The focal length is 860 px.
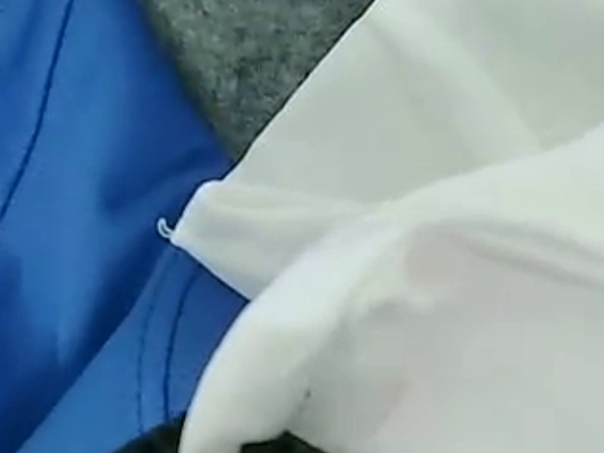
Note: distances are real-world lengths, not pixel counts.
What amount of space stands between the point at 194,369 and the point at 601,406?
7.2cm

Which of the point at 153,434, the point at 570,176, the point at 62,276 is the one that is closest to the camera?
the point at 153,434

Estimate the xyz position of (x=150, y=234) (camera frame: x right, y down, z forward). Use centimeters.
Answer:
(-2.9, 0.1, 16.4)

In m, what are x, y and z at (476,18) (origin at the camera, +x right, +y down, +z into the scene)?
(0.031, -0.037, 0.159)

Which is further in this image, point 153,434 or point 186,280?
point 186,280

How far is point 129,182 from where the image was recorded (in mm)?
166

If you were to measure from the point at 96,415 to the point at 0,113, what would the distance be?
0.233 ft

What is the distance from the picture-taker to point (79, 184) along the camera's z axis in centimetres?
16.9

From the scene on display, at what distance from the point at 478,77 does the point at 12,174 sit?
0.316 feet

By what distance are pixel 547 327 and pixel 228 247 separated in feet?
0.185

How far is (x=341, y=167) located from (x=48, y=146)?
0.062m

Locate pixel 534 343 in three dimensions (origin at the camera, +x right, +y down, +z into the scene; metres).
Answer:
(0.040, 0.020, 0.149)

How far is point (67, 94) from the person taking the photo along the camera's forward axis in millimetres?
174

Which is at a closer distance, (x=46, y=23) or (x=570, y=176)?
(x=570, y=176)

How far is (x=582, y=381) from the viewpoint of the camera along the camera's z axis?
0.497ft

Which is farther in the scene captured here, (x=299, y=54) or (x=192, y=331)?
(x=299, y=54)

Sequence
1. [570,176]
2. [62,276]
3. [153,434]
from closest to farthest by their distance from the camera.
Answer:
[153,434] < [570,176] < [62,276]

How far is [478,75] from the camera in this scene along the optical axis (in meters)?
0.159

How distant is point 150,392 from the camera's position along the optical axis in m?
0.141

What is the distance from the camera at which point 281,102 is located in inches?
7.17

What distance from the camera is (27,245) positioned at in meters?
0.180

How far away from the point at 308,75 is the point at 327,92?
20 millimetres

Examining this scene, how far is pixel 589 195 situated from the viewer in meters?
0.142
